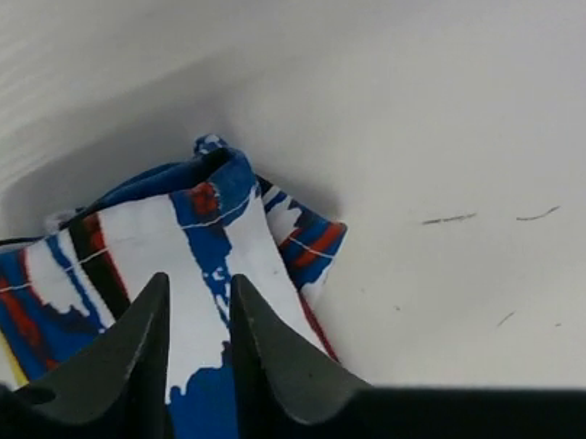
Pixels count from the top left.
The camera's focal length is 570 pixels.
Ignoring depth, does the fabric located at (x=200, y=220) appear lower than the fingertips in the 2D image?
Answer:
No
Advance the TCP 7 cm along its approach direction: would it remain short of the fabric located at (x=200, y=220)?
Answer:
No
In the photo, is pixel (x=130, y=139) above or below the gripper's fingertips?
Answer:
Above
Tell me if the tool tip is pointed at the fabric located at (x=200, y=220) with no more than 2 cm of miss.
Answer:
No
